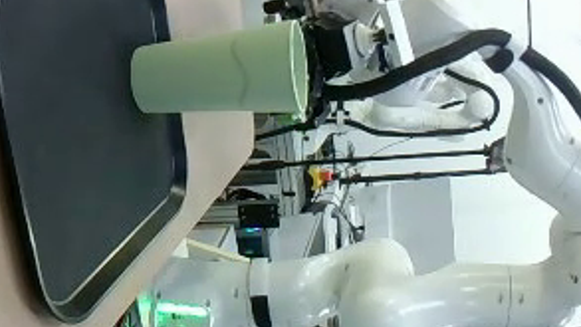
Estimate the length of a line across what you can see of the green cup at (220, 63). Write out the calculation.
Physical span ≈ 6.9 cm
Endpoints: (220, 34), (220, 109)
Span in the image = 109 - 34 = 75 px
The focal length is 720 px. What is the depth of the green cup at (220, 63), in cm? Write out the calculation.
Depth = focal length × physical span / span in the image = 720 × 6.9 / 75 = 66.2 cm
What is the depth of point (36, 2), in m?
0.50
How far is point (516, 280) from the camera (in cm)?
93.8
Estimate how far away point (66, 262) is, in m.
0.54
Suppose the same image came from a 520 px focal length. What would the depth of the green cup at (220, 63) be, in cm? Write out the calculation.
Depth = focal length × physical span / span in the image = 520 × 6.9 / 75 = 47.8 cm
